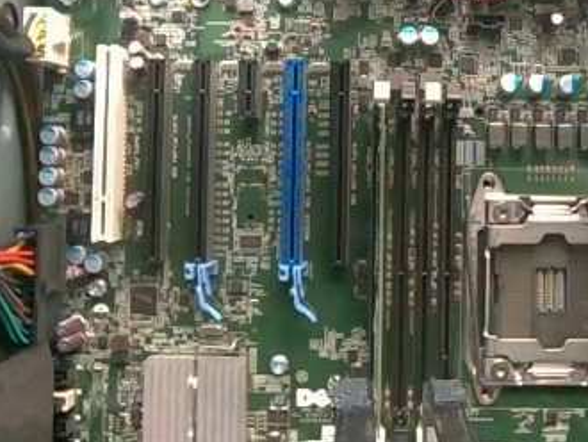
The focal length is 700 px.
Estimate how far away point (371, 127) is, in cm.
32.0
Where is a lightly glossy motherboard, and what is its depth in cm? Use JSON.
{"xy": [312, 127], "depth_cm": 32.1}
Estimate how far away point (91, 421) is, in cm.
31.4
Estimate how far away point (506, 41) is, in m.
0.32
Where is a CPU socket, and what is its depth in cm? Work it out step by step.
Pixel: (549, 278)
Opposite edges: (550, 385), (553, 196)
Size in the image = sqrt((553 - 550)^2 + (385 - 196)^2) = 189 px
Actual size ≈ 8.4 cm
Distance from the camera = focal length * actual size / size in the image = 700 * 8.4 / 189 = 31.1 cm
